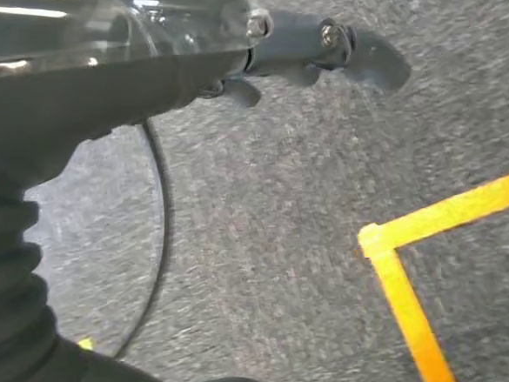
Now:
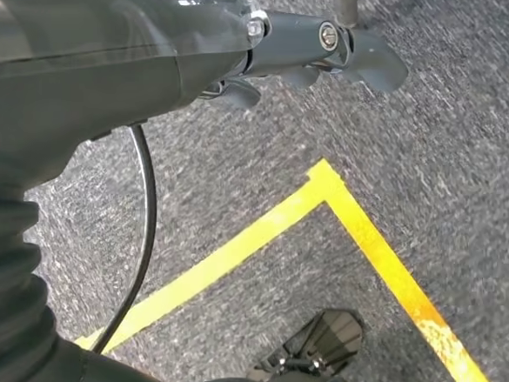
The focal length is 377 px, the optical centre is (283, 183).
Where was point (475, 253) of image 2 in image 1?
out of view
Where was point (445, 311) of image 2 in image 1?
out of view
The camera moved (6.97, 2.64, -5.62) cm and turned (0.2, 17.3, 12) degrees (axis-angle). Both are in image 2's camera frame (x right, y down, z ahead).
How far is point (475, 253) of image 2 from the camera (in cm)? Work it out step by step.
Match in image 1: out of view, so can't triangulate
Depth by eye ≈ 70.4 cm
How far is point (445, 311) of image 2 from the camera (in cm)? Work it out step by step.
Match in image 1: out of view, so can't triangulate
Depth by eye ≈ 70.1 cm
